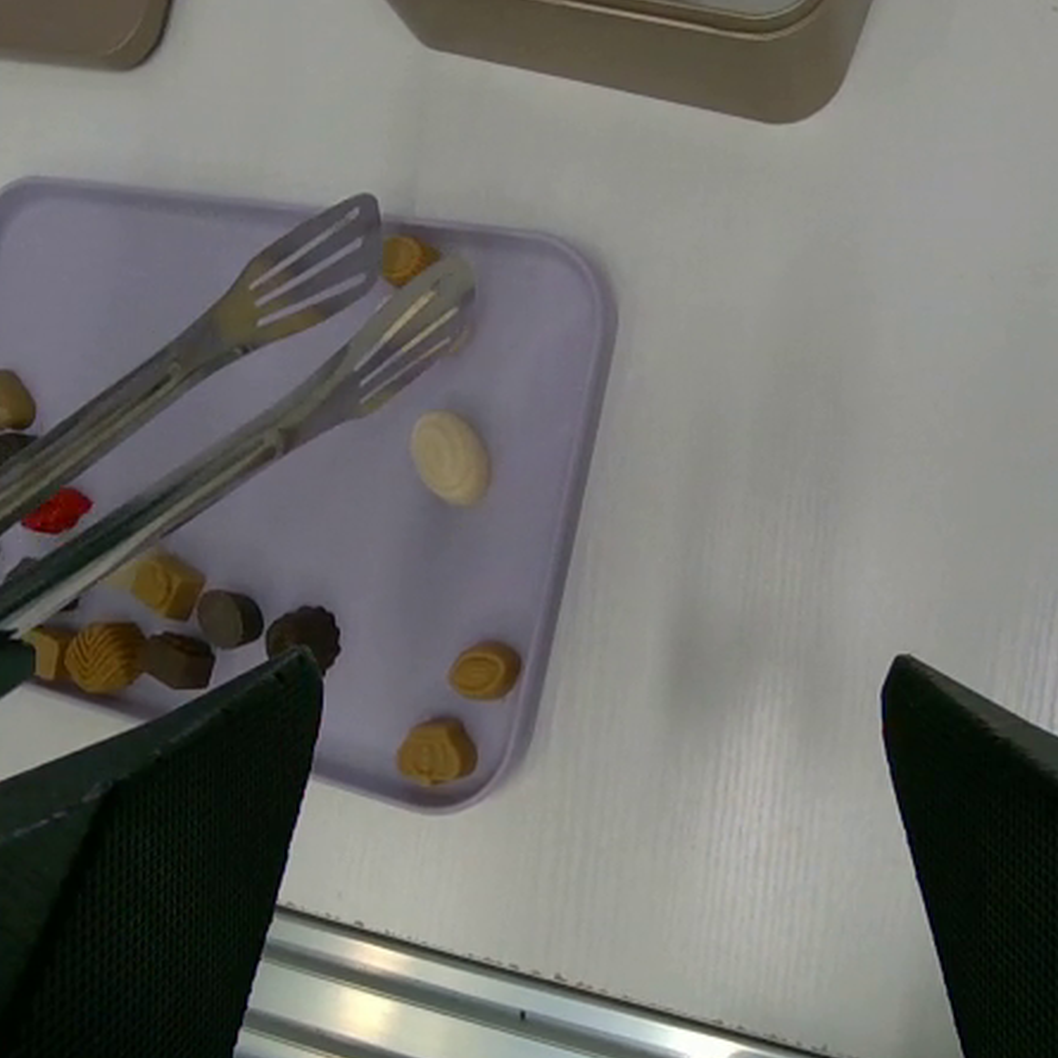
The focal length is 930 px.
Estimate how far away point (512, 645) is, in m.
0.348
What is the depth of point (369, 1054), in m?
0.360
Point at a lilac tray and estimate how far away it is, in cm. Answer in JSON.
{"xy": [84, 274], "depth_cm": 41.0}
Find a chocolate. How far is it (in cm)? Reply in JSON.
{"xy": [227, 614], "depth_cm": 36.3}
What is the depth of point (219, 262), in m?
0.391
